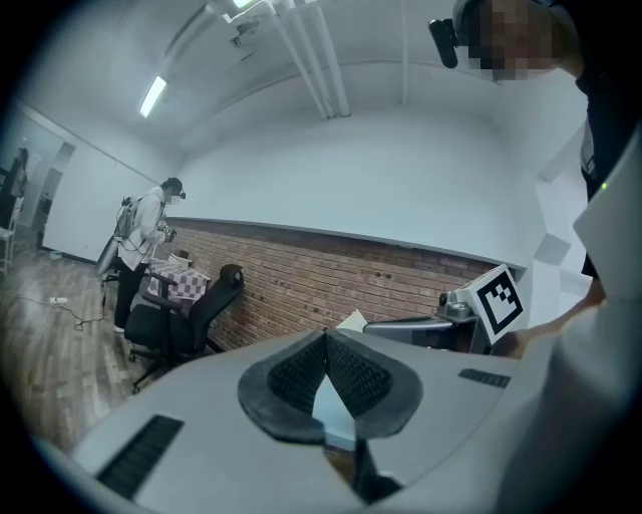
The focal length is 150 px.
Estimate depth: the spot at pixel (425, 231). (in m) Roughly is fine.
0.9

Which has the larger depth value, the spot at pixel (284, 288) or the spot at pixel (444, 207)?
spot at pixel (284, 288)

which is nearer, the spot at pixel (228, 254) or the spot at pixel (277, 278)
spot at pixel (277, 278)

